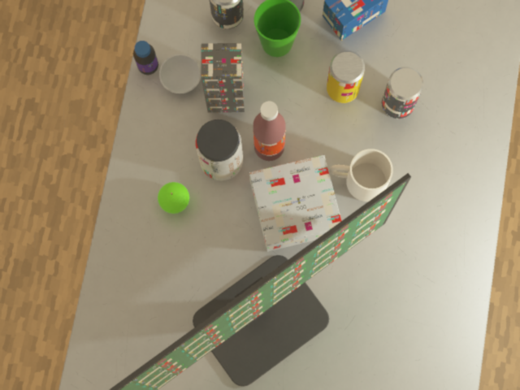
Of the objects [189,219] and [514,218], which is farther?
[514,218]

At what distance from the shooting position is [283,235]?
180.5cm

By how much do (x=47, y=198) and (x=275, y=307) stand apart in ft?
3.733

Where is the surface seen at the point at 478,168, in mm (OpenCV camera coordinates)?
(427, -52, 1901)

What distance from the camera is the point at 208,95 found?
72.18 inches

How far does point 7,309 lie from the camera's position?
8.813 ft

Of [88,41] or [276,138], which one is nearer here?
[276,138]

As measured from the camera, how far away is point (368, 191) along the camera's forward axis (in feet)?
5.932

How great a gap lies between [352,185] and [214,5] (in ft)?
1.432

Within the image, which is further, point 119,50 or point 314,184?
point 119,50

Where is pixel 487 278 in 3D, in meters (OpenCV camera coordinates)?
(0.432, 0.159, 1.851)

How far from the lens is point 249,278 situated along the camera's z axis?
1846mm

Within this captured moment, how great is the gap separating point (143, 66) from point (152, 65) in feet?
0.063

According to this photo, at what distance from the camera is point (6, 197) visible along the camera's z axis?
9.056 feet

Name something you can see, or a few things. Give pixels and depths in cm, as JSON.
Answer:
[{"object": "can", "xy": [345, 76], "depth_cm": 181.9}, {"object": "box", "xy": [295, 201], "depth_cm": 182.0}]

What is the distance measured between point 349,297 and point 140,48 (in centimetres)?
62.3

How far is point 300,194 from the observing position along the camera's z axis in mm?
1823

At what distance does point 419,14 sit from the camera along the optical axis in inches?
77.84
